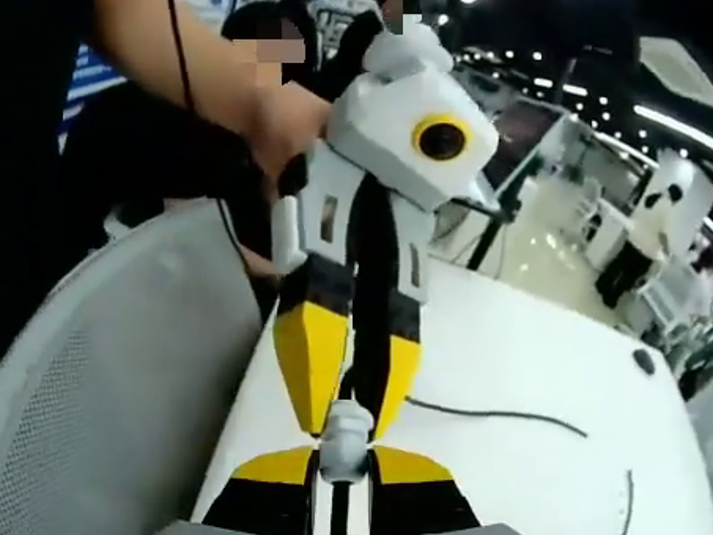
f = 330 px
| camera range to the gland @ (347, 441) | 0.109 metres. |
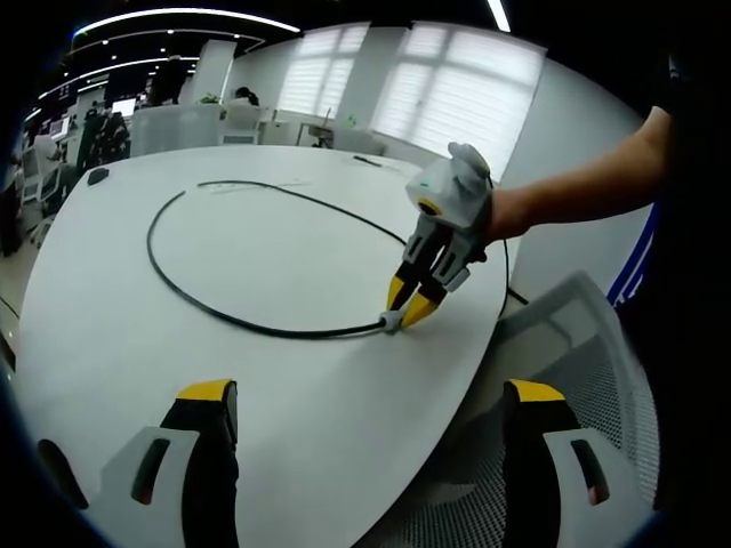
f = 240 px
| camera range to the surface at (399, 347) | 0.265 metres. |
